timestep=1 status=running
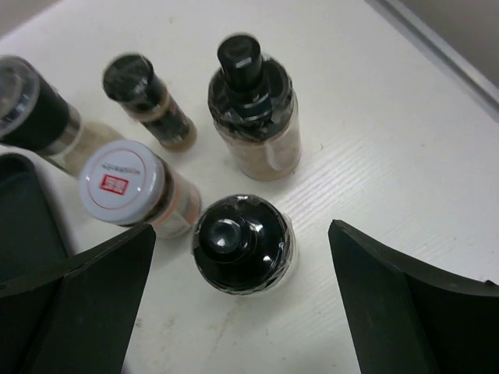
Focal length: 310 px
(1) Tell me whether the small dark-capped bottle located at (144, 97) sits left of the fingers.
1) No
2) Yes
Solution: 2)
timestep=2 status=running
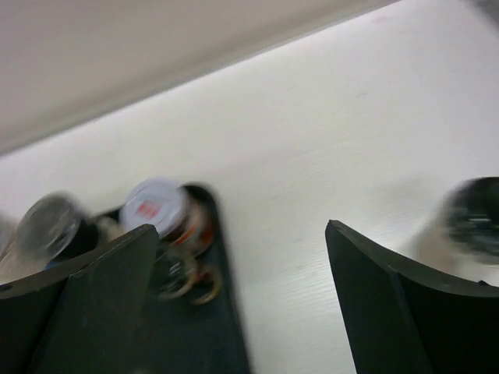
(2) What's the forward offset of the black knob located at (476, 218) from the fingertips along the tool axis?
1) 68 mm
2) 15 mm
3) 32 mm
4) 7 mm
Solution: 3)
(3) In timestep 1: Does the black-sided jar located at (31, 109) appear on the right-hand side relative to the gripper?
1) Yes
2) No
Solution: 2)
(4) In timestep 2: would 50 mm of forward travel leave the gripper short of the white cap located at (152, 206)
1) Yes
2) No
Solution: 1)
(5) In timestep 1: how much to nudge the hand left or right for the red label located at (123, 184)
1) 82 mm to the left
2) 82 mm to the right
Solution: 1)
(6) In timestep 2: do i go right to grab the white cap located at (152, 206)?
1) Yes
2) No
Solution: 2)
